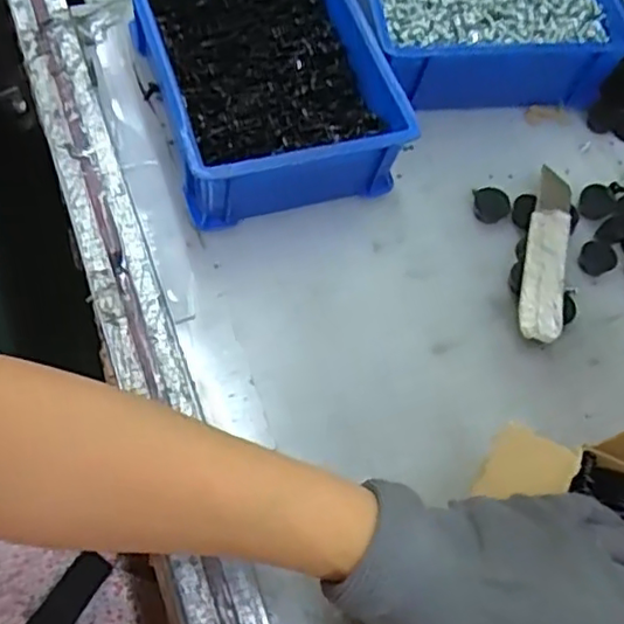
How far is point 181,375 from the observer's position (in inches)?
16.38

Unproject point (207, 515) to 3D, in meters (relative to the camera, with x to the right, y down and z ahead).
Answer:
(-0.041, 0.080, 0.277)

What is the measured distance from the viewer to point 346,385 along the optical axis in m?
0.429

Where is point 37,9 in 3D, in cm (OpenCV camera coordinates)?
(-20.5, -22.6, 53.6)

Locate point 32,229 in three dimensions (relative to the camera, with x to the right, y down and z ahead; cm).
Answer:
(-55.8, -16.4, 141.7)

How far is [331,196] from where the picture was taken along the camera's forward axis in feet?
1.577

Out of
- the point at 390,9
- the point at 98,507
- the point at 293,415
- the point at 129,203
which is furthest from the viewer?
the point at 390,9

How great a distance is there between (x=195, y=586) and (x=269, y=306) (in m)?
0.169

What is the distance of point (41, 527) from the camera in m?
0.290

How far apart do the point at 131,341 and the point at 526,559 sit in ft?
0.824

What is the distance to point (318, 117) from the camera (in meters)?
0.468

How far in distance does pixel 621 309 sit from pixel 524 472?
0.640 ft

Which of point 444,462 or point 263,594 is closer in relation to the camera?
point 263,594

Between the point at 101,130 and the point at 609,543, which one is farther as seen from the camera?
the point at 101,130

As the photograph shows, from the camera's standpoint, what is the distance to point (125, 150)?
1.574 ft

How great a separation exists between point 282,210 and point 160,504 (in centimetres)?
24.5

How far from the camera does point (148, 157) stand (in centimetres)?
48.0

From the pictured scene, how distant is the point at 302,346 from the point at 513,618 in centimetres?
21.2

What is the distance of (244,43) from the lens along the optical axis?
19.59 inches

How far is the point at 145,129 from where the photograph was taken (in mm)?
487

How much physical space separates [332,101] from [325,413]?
209 millimetres

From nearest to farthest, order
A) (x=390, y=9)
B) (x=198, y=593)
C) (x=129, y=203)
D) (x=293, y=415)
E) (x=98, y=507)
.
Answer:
(x=98, y=507) < (x=198, y=593) < (x=293, y=415) < (x=129, y=203) < (x=390, y=9)

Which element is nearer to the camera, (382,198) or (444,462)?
(444,462)
